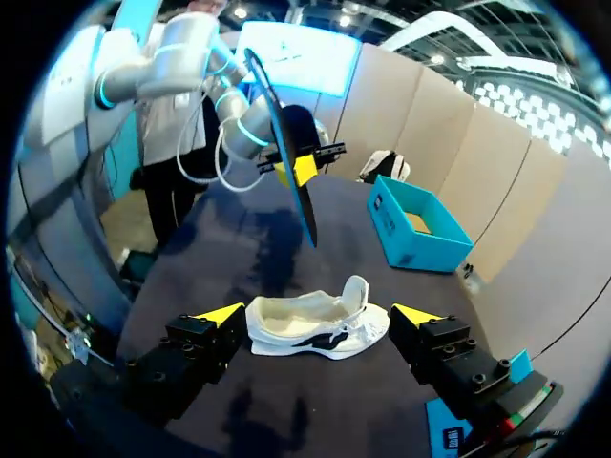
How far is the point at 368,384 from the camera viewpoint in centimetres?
30.4

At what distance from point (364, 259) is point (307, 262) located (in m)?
0.173

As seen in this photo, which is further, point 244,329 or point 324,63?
point 324,63

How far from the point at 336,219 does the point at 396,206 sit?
21.4 centimetres

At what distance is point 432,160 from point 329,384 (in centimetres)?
241.0

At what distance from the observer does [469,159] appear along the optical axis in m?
1.742

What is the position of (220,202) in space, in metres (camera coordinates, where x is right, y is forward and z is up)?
(-0.336, 0.617, 0.108)

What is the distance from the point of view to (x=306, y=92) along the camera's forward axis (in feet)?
4.991

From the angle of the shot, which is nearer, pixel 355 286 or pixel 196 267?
pixel 355 286

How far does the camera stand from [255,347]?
30.3 cm

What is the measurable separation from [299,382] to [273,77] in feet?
6.444

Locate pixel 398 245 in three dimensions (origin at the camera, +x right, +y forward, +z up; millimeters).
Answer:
(231, 555, -32)

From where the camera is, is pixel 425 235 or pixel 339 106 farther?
pixel 339 106

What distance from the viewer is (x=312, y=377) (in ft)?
0.982

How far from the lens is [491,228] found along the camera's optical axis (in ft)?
5.350

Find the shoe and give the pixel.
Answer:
(297, 329)

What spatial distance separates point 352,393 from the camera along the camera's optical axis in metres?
0.285

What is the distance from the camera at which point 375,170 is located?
180.9 cm
